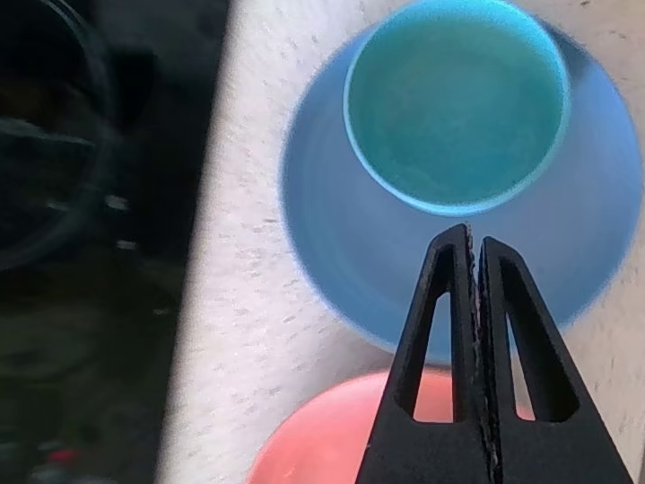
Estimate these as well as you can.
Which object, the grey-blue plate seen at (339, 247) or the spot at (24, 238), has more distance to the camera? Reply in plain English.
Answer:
When the grey-blue plate seen at (339, 247) and the spot at (24, 238) are compared by camera distance, the farther is the spot at (24, 238).
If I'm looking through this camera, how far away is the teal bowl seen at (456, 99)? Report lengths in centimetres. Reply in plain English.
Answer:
The teal bowl seen at (456, 99) is at a depth of 32.4 centimetres.
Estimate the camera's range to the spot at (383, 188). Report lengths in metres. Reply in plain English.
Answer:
The depth of the spot at (383, 188) is 0.341 metres.
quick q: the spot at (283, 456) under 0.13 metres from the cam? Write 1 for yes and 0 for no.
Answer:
0
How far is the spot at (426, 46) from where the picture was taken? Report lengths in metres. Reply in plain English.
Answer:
The range from the camera to the spot at (426, 46) is 0.311 metres.
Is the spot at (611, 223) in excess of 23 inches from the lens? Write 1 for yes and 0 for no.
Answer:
0
